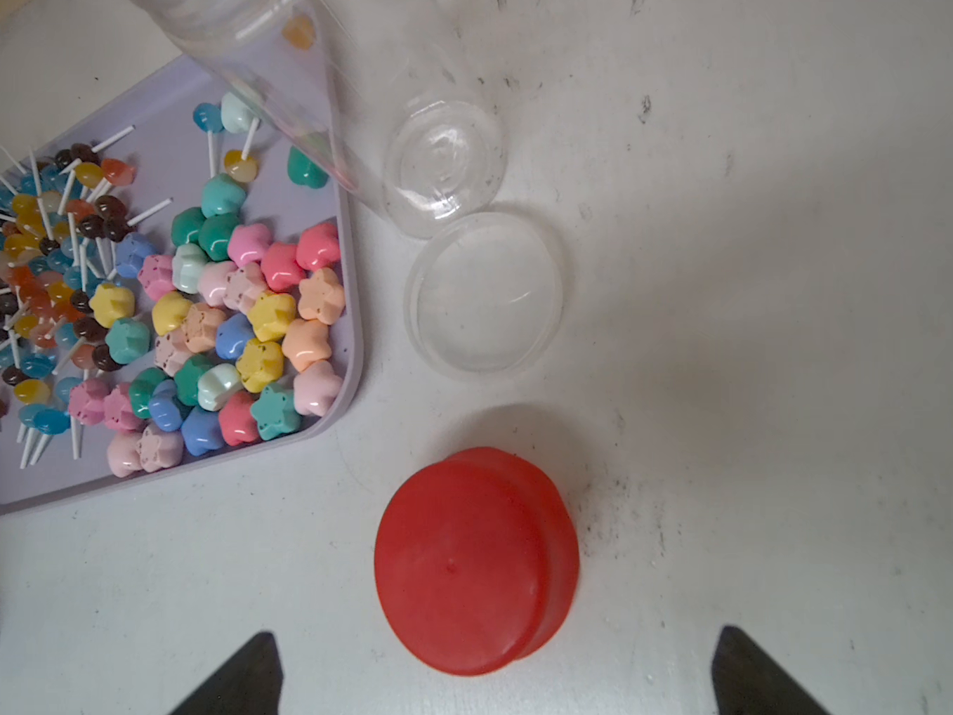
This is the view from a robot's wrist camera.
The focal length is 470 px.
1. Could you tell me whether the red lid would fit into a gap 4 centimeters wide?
no
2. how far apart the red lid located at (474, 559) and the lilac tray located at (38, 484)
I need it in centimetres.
About 29.6 centimeters, straight-line.
